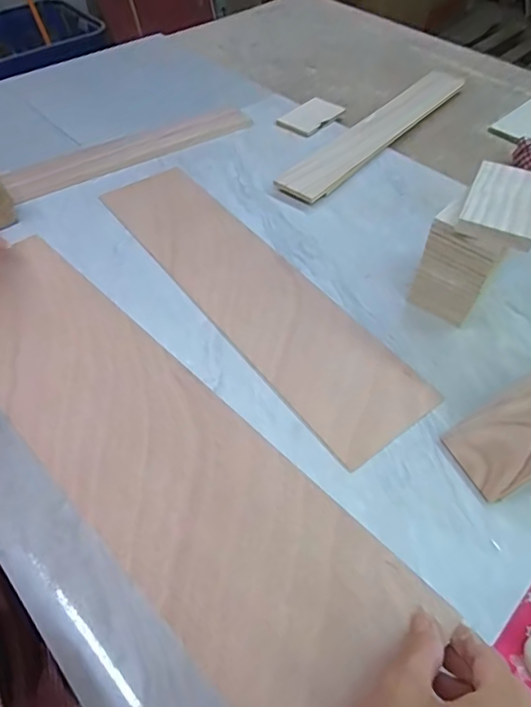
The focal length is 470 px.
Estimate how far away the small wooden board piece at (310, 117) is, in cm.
87.8
